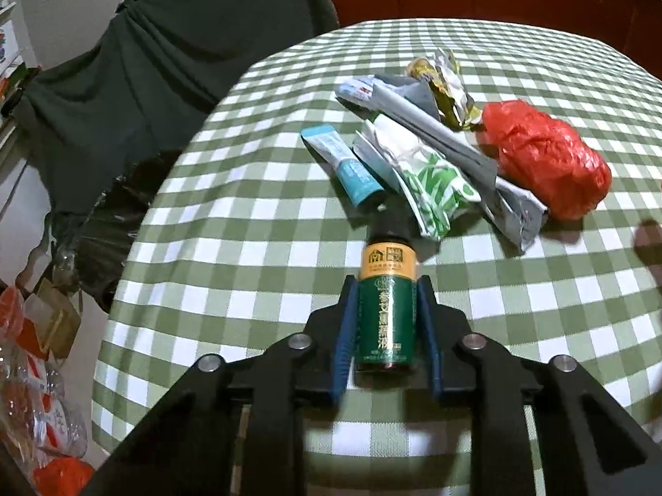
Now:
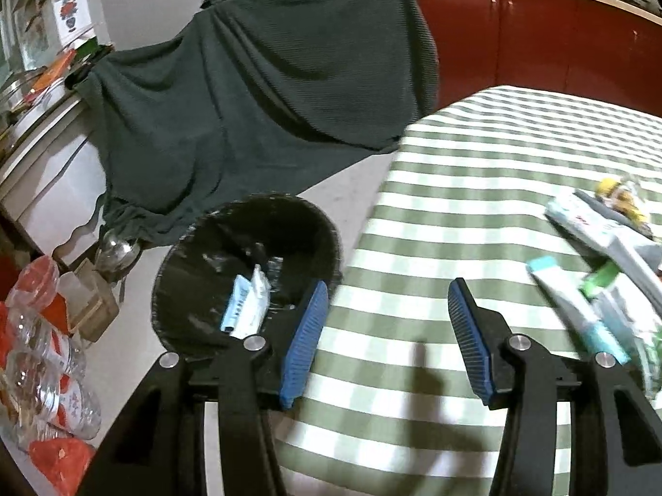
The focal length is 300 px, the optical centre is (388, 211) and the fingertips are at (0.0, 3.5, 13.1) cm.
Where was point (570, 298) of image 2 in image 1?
[328, 147]
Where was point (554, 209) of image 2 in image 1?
[342, 89]
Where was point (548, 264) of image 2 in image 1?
[324, 130]
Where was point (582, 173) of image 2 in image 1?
[397, 63]
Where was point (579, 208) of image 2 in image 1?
[366, 83]
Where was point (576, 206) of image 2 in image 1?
[364, 82]
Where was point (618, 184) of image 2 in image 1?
[421, 59]
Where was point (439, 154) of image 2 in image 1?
[265, 78]
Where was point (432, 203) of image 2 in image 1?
[244, 111]
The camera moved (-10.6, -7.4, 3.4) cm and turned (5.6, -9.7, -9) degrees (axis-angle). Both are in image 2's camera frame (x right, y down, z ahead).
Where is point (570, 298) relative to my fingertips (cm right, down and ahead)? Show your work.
In image 1: (328, 147)
Lens distortion: too large to triangulate
Estimated depth: about 14.4 cm
Right of the camera: about 10.4 cm
Down from the camera: about 5.0 cm
Offset = (right, down, depth) - fingertips = (10.4, 5.0, 14.4) - (0.0, 3.5, 13.1) = (10.4, 1.5, 1.3) cm
Would closing now pinch that exact spot? no
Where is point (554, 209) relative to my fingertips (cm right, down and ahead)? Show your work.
In image 1: (342, 89)
Lens distortion: too large to triangulate
Estimated depth: about 19.6 cm
Right of the camera: about 12.2 cm
Down from the camera: about -0.2 cm
Offset = (right, down, depth) - fingertips = (12.2, -0.2, 19.6) - (0.0, 3.5, 13.1) = (12.2, -3.7, 6.5) cm
Would closing now pinch that exact spot? no
